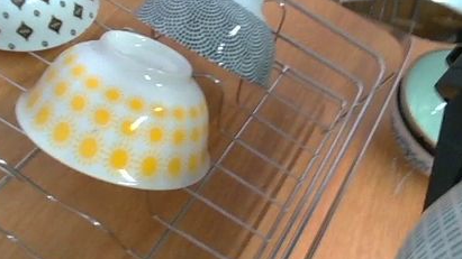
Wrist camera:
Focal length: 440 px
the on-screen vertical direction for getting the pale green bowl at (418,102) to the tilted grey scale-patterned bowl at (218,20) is up
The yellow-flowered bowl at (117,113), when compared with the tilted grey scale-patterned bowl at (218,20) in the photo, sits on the left.
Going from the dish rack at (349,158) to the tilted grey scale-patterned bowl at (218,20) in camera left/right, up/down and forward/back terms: 4.4 inches to the left, 3.4 inches up and 4.6 inches back.
